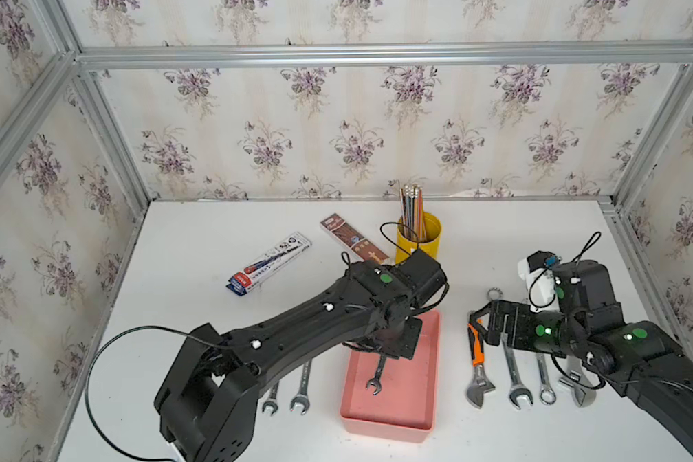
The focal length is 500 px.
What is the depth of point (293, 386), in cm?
92.1
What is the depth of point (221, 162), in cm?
118.3
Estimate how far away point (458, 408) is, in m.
0.904
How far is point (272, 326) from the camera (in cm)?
52.8
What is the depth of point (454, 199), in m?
1.265
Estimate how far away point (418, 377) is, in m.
0.923
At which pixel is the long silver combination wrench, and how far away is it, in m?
(520, 390), 0.919 m
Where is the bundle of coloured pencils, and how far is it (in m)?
(414, 201), 1.015 m
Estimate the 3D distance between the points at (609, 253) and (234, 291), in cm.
83.5
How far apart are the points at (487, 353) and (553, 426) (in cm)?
17.0
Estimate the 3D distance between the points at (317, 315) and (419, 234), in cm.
52.9
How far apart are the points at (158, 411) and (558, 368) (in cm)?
51.1
